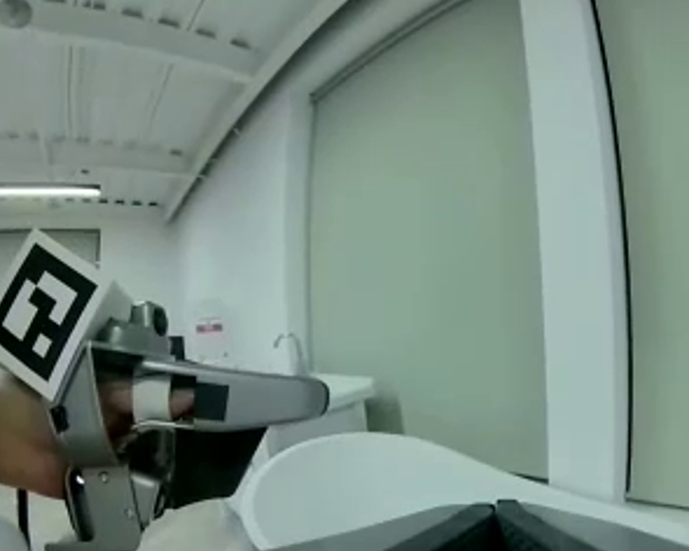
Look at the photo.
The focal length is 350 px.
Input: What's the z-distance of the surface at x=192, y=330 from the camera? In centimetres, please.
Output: Close to 273.3 centimetres.
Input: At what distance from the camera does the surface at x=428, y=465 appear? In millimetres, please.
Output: It's 1064 millimetres away.
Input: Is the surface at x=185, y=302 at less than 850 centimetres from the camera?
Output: yes
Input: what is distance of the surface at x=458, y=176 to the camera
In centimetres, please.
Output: About 130.6 centimetres from the camera.
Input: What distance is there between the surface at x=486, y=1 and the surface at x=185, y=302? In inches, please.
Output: approx 163.9 inches
